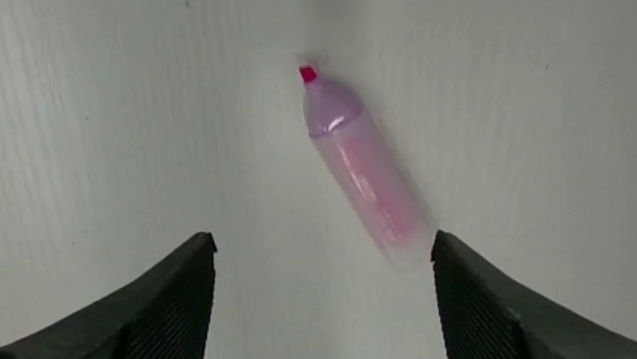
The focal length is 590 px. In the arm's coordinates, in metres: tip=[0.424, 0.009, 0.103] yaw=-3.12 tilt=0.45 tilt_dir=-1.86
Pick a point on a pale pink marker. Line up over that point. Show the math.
Pale pink marker: at (342, 132)
Spot straight below the gripper: (287, 116)
Offset right in the image ≈ 0.023 m
Offset up in the image ≈ -0.008 m
Image right, in the arm's axes = (cos(yaw), sin(yaw)) = (cos(-3.12), sin(-3.12)) = (-1.000, -0.022)
Image up, in the arm's axes = (-sin(yaw), cos(yaw)) = (0.022, -1.000)
Move = offset right × image right + offset up × image up = 0.023 × (-1.000, -0.022) + (-0.008) × (0.022, -1.000) = (-0.023, 0.007) m
New position = tip + move = (0.424, 0.009) + (-0.023, 0.007) = (0.401, 0.016) m
Distance to move = √((-0.023)² + 0.007²) = 0.024 m
Already lined up (within 0.02 m)? 0.024 ≥ 0.02, so no
